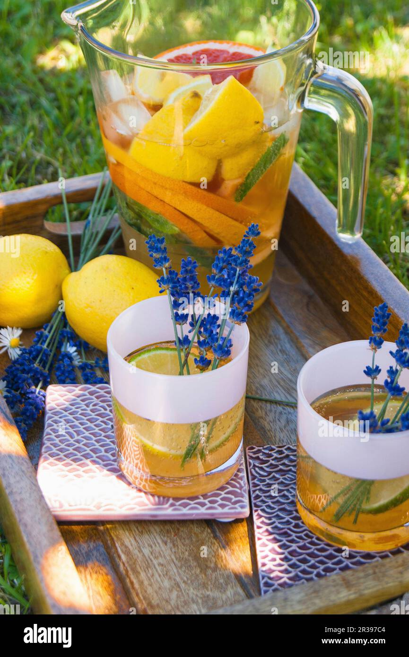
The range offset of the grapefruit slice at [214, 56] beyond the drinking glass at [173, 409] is 6.1 inches.
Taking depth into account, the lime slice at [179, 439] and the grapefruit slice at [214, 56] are 11.5 inches apart.
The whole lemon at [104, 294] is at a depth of 31.4 inches.
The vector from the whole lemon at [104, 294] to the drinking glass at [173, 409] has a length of 6.3 inches.
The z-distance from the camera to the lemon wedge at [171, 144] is 29.8 inches.
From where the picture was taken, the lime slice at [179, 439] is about 26.7 inches away.
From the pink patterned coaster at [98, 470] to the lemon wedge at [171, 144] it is 8.4 inches.
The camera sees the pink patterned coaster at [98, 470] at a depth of 28.4 inches.
